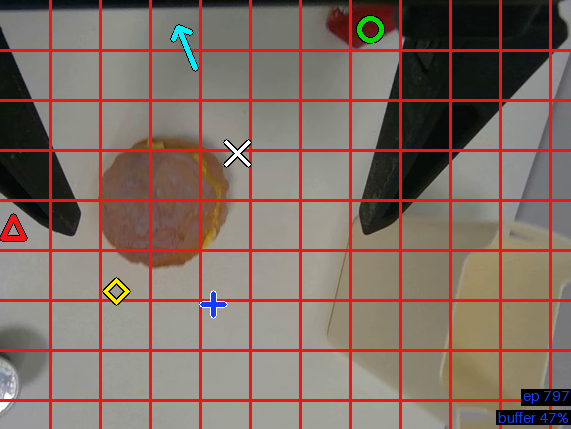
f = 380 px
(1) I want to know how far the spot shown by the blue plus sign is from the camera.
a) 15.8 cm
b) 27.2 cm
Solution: b
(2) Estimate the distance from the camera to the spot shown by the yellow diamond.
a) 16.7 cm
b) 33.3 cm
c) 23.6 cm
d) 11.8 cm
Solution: c
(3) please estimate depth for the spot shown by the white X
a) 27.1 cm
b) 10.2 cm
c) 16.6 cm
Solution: a
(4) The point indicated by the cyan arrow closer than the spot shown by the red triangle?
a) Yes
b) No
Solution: b
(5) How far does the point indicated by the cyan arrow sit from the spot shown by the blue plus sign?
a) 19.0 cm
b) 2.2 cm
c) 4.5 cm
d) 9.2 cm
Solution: a
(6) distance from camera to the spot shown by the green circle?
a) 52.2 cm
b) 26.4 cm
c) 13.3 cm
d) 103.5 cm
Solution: b
